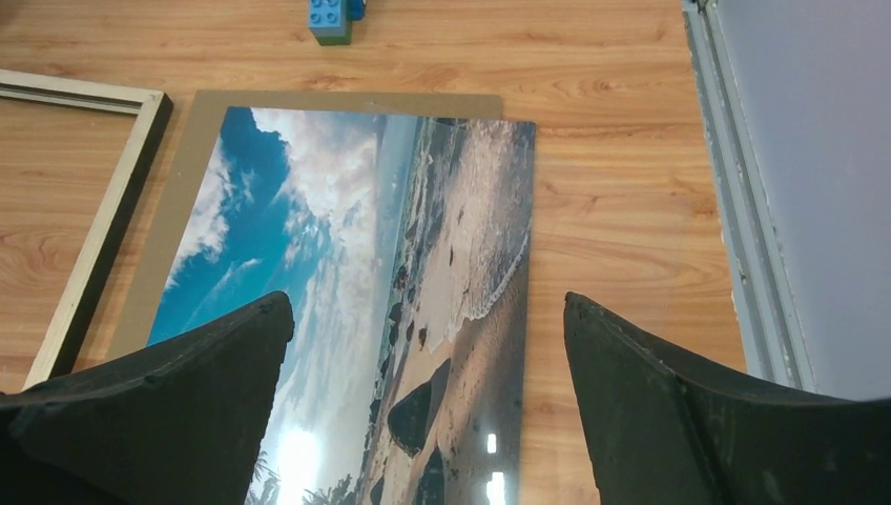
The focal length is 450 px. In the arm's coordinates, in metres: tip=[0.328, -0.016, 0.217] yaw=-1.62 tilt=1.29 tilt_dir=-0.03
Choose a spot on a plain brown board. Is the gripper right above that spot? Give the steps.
Plain brown board: pixel (443, 105)
Going straight down, the gripper lands at: (447, 382)
Offset right in the image ≈ -0.002 m
Offset up in the image ≈ 0.252 m
Image right, in the arm's axes = (cos(yaw), sin(yaw)) = (cos(-1.62), sin(-1.62)) = (-0.049, -0.999)
Image up, in the arm's axes = (-sin(yaw), cos(yaw)) = (0.999, -0.049)
Move = offset right * image right + offset up * image up = -0.002 * (-0.049, -0.999) + 0.252 * (0.999, -0.049) = (0.252, -0.010) m
Goal = tip + move = (0.328, -0.016) + (0.252, -0.010) = (0.580, -0.026) m
Length of the move = sqrt(0.252^2 + (-0.010)^2) = 0.252 m
Lined up (within 0.02 m)? 0.252 >= 0.02, so no
